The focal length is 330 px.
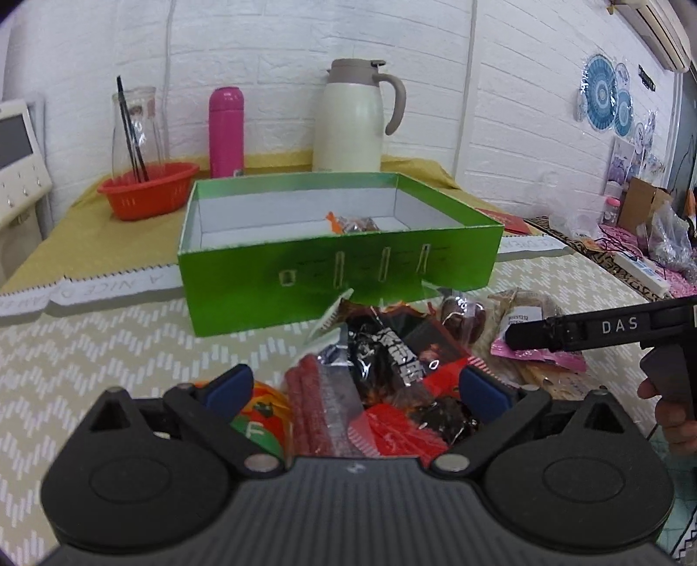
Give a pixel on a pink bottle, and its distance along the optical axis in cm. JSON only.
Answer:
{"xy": [225, 130], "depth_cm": 45.9}

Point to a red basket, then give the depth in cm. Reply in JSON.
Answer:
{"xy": [147, 196], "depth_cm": 38.4}

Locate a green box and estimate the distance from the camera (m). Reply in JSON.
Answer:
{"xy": [340, 278], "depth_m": 0.235}

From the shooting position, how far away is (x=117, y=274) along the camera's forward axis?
271 mm

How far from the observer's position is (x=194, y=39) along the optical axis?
0.404 m

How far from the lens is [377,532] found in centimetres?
4.1

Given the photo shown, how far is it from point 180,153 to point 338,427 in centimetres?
60.4

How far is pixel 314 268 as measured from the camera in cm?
22.1

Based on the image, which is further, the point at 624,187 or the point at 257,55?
the point at 624,187

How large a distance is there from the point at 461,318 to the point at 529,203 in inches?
35.33

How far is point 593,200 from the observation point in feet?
3.431

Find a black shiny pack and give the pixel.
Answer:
(387, 348)

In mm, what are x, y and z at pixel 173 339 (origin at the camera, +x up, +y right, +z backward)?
(-37, -136, -208)

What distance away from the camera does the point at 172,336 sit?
210mm

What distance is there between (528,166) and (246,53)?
81.3 cm

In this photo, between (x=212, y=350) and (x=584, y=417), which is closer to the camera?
(x=584, y=417)

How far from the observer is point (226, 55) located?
17.64 inches

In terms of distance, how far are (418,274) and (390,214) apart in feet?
0.716

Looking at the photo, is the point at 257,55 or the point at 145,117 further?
the point at 257,55

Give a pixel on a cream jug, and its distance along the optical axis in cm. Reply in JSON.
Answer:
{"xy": [353, 117], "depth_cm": 50.0}

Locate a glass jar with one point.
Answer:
(137, 126)

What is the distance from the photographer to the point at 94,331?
0.197 metres

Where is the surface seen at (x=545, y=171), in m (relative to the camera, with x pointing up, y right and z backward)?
(0.377, 0.598, -0.870)
